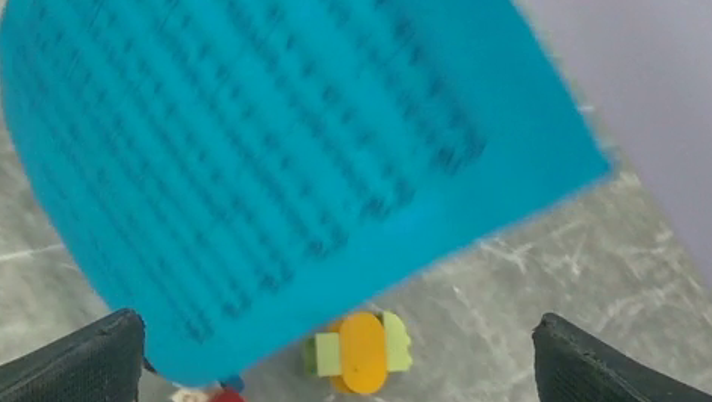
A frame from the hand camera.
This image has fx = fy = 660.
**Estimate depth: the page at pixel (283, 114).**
around 24.1 cm

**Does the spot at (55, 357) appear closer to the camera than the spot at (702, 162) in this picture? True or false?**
true

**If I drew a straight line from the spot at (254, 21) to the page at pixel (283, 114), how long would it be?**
around 3.3 cm

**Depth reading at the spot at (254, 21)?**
around 23.0 cm

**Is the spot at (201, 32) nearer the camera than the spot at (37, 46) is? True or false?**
true

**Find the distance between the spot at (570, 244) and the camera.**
around 65.3 cm

